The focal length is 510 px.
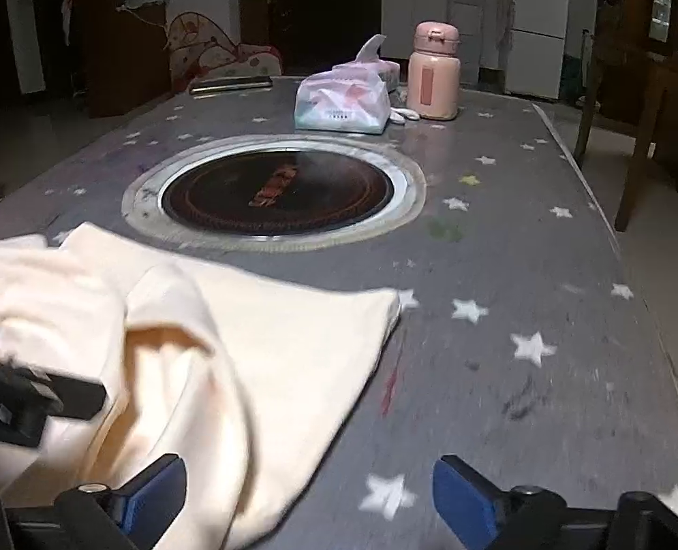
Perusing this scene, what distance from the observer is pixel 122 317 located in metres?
0.280

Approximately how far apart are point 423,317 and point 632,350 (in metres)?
0.152

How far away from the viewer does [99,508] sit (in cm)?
7.7

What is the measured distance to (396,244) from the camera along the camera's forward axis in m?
0.412

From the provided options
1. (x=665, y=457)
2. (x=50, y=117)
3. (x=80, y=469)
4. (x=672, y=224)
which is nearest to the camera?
(x=80, y=469)

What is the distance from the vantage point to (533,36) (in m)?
3.755

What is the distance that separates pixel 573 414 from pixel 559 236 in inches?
8.88

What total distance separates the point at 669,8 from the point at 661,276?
3.002m

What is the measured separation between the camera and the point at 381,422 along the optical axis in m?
0.253

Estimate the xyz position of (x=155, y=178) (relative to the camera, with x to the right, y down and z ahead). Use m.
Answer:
(-0.206, -0.114, 0.544)

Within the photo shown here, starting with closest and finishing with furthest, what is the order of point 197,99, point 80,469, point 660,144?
1. point 80,469
2. point 197,99
3. point 660,144

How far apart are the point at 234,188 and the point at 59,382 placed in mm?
380

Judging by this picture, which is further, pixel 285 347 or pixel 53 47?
pixel 53 47

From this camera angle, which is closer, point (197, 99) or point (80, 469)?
point (80, 469)

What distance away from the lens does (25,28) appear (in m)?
3.668

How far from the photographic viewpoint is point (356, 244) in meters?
0.411

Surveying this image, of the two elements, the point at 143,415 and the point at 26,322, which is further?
the point at 26,322

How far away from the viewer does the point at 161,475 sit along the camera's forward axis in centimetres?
10.7

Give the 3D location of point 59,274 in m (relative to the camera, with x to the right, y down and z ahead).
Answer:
(-0.198, -0.005, 0.323)

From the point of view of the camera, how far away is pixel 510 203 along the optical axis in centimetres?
49.5

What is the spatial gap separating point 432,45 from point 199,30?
3.723m

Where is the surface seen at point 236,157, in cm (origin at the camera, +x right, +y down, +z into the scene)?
(-12.3, -14.5, 59.8)

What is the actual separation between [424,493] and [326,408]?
6.7 centimetres
